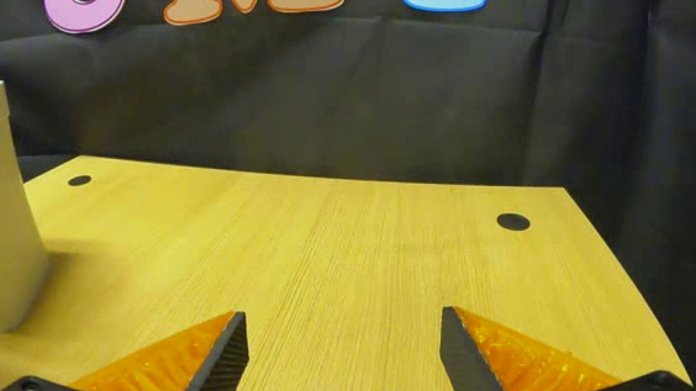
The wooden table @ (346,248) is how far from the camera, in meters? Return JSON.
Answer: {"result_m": 0.54}
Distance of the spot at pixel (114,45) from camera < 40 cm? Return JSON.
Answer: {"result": false}
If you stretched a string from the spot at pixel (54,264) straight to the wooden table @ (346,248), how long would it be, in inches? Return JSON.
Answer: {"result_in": 16}
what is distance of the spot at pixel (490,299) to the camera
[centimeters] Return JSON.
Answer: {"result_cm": 44}
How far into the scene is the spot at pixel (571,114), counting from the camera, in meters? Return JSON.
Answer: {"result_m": 0.73}
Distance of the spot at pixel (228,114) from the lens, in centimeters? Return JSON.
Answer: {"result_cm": 79}
